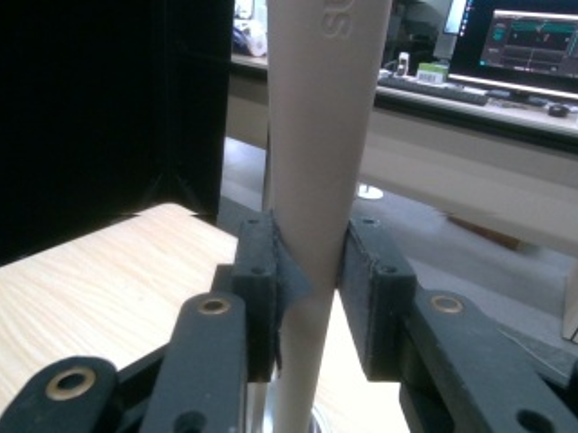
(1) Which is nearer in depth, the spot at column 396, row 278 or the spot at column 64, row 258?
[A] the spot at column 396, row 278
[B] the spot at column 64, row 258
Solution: A
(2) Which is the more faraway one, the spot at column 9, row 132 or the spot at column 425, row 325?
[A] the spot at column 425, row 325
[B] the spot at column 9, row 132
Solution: B
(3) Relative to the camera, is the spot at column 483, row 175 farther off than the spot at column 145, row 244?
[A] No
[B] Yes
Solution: B
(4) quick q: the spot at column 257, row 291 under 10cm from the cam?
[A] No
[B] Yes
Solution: B
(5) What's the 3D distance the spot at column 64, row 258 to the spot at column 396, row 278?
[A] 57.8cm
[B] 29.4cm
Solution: A
